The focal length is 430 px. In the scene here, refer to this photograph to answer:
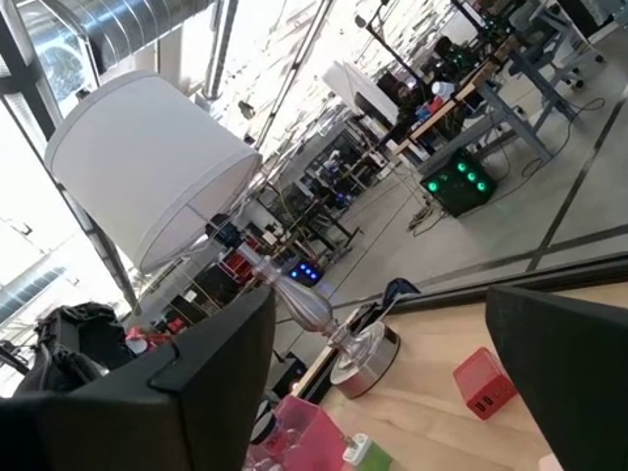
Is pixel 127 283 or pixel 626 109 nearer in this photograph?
pixel 626 109

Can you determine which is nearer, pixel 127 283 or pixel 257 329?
pixel 257 329

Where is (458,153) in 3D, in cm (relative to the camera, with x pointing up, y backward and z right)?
(65.4, -331.3, 115.9)

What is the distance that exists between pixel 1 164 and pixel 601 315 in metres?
4.131

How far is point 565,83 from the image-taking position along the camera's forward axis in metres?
3.700

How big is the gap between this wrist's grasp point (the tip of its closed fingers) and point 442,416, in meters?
0.393

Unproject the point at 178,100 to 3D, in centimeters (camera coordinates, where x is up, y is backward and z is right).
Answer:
(19.7, -63.1, -19.5)

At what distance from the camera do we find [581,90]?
3479 millimetres

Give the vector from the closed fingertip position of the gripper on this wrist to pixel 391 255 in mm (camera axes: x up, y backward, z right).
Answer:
(-189, -4210, 786)

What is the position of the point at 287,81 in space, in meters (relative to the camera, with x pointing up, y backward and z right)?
(1.703, -4.731, -0.287)

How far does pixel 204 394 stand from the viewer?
2.63 inches

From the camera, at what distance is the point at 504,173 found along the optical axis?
3539 mm

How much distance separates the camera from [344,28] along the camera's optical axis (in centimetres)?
455.1

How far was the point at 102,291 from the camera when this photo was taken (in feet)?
15.938

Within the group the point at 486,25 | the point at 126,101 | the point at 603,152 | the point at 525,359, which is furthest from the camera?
the point at 486,25

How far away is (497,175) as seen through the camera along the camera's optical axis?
11.776 feet

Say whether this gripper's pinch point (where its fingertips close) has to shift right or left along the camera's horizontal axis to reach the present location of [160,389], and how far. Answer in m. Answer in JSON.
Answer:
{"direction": "left", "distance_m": 0.040}

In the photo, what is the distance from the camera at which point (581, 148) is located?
269.6cm

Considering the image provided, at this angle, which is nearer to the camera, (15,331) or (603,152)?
(603,152)

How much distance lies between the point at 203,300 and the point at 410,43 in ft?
11.054

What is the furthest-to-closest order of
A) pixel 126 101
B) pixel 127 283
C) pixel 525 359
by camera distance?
pixel 127 283
pixel 126 101
pixel 525 359

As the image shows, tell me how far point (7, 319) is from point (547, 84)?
566.5 cm

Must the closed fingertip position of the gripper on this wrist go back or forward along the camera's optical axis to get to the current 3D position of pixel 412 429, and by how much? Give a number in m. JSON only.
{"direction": "forward", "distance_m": 0.358}

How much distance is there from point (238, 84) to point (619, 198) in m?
3.867

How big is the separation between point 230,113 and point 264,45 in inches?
32.00

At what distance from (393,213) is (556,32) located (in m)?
2.542

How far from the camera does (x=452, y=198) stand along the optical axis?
347.9 centimetres
